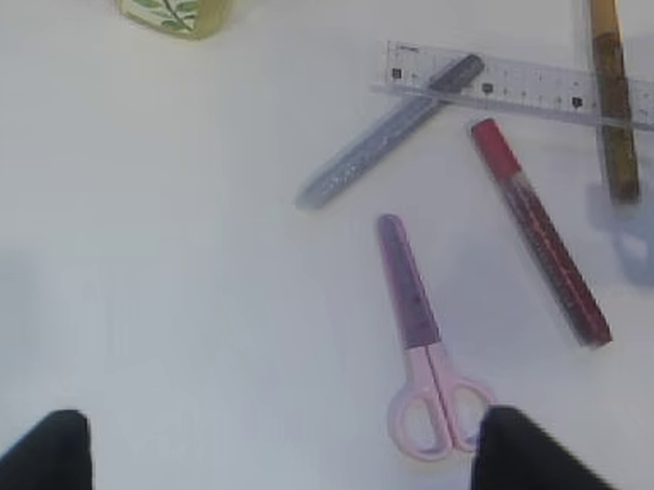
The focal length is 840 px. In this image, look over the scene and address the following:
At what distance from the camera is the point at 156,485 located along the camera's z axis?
374 millimetres

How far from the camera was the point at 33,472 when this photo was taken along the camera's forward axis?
9.4 centimetres

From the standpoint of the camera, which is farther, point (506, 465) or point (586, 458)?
point (586, 458)

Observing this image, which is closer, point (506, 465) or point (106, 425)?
point (506, 465)

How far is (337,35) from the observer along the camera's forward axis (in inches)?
17.91

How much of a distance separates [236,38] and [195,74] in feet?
0.101

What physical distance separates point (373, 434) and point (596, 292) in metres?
0.142

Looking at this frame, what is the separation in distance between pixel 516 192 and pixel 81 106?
22.7 cm

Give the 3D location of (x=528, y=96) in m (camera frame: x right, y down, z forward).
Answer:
(0.108, -0.080, 0.460)

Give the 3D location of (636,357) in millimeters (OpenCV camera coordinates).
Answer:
(157, 57, 442)

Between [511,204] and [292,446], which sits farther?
[511,204]

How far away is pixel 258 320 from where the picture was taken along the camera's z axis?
404 mm

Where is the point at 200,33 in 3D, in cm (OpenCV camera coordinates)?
(-6.5, -10.9, 43.0)

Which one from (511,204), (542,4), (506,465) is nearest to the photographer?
(506,465)

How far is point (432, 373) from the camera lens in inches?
16.29

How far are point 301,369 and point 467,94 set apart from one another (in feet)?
0.562

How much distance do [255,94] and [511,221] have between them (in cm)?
14.9

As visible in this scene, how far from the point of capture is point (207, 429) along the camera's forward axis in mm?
385

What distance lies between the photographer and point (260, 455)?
0.387 meters

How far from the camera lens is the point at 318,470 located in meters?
0.391

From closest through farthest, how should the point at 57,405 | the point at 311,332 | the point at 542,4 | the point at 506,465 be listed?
the point at 506,465 < the point at 57,405 < the point at 311,332 < the point at 542,4

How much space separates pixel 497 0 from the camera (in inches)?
19.01

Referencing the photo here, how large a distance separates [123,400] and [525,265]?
0.214m
